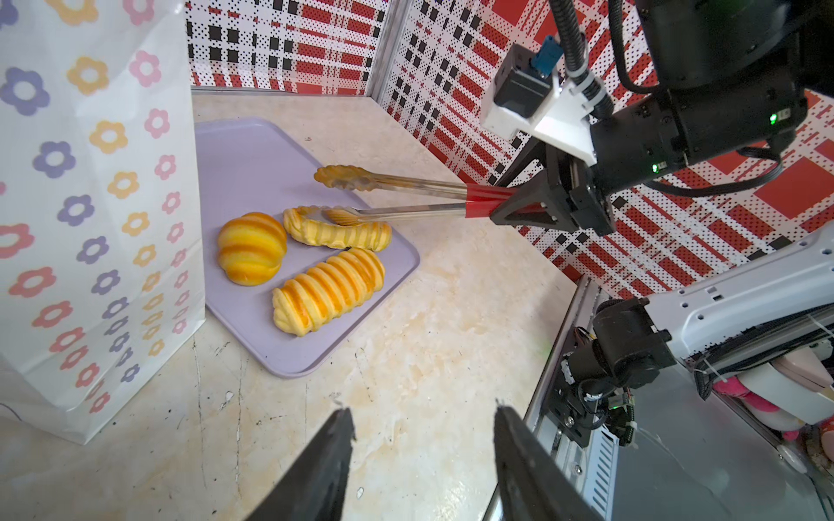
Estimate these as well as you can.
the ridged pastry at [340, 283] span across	0.060 m
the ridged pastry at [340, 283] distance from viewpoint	0.336 m
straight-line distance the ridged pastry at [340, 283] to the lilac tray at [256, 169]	0.246 m
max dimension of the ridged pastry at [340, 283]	0.140 m
